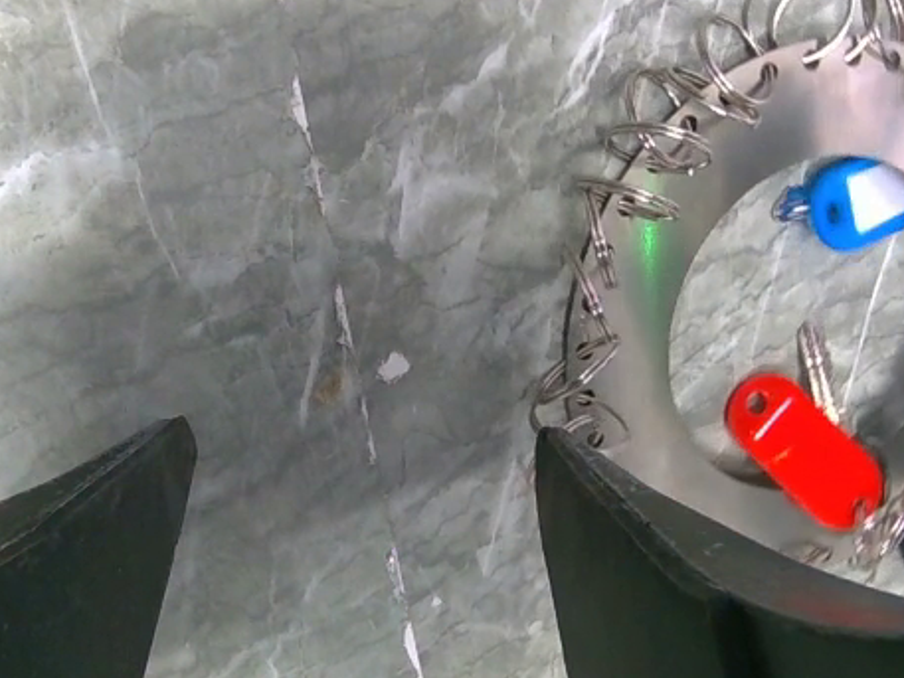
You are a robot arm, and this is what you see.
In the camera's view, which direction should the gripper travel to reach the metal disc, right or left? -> Right.
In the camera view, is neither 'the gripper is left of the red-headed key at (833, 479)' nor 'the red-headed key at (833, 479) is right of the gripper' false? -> Yes.
